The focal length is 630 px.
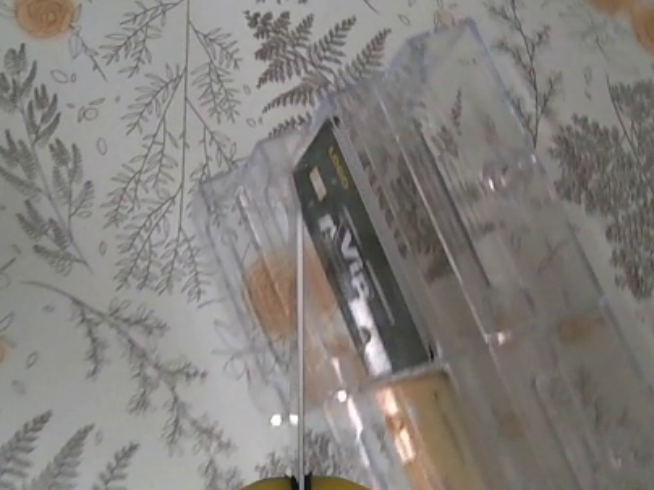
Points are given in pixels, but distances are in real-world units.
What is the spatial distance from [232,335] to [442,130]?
0.140m

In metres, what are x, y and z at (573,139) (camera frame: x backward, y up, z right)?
(-0.319, 0.051, 0.121)

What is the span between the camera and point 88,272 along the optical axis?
266 mm

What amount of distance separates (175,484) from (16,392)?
7.5 cm

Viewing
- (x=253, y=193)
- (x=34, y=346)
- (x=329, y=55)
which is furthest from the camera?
(x=329, y=55)

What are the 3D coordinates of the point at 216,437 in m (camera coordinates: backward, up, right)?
(-0.258, -0.080, -0.046)

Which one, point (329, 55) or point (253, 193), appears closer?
point (253, 193)

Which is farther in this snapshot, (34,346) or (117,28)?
(117,28)

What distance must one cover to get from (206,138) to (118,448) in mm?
141

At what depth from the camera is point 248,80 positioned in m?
0.300

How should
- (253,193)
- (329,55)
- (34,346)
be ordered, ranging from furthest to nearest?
(329,55)
(253,193)
(34,346)

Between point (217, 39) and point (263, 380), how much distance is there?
0.162 metres

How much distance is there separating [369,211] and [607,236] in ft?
0.511

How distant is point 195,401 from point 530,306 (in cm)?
15.6

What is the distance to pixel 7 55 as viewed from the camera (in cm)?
28.4

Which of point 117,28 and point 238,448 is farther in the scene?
point 117,28

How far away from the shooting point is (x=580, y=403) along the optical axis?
0.286 meters

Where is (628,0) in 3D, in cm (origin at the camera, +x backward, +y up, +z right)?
(-34.4, 12.8, 15.8)

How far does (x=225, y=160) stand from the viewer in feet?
0.946

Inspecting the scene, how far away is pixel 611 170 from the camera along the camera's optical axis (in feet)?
1.042

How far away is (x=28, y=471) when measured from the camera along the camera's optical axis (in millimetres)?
243

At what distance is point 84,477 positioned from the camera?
246 mm

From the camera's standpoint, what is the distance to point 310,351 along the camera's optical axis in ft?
0.895
